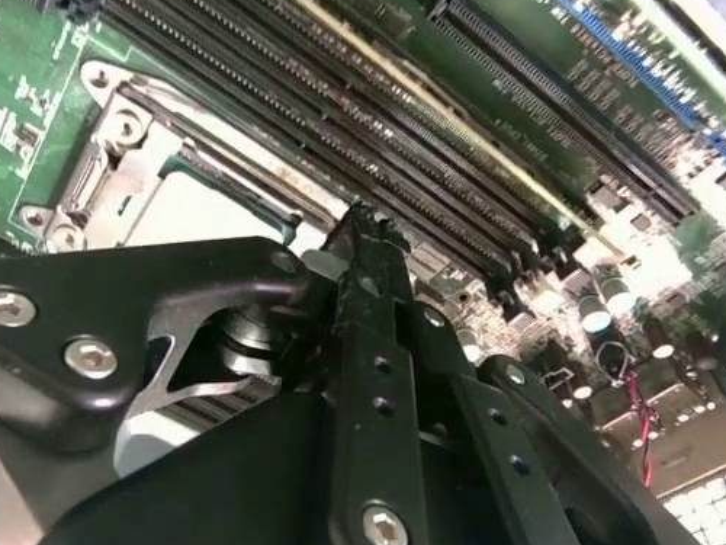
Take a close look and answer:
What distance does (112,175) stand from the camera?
0.522ft

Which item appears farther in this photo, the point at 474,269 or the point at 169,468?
the point at 474,269

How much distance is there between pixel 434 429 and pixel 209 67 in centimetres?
10.4

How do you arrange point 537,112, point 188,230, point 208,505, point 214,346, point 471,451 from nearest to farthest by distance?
point 208,505 → point 471,451 → point 214,346 → point 537,112 → point 188,230

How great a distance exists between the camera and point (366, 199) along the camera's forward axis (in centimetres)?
16.7

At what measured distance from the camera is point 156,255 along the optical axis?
0.091 metres

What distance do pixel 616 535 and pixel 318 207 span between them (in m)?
0.112

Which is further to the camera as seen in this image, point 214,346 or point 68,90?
point 68,90

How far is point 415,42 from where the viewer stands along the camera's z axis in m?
0.142

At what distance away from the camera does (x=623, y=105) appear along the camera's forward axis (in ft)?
0.493

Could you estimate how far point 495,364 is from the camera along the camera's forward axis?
0.118 meters

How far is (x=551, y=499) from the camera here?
0.079m

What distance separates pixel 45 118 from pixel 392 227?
10.2 centimetres

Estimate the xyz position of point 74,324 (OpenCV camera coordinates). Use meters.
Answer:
(-0.037, 0.007, 0.071)

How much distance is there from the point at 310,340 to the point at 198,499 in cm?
5.3

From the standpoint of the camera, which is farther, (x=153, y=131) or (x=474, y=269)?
(x=474, y=269)

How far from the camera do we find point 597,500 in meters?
0.096

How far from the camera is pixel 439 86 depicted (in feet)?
0.483

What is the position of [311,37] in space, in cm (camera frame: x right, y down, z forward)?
(-1.3, -5.7, 13.9)

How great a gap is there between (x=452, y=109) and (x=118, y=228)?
4.04 inches

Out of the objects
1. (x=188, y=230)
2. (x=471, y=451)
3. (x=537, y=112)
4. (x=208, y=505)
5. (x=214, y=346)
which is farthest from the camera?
(x=188, y=230)

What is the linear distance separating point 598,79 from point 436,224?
0.183 ft

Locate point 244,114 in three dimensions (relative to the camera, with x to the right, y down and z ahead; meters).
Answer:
(-0.031, -0.042, 0.151)
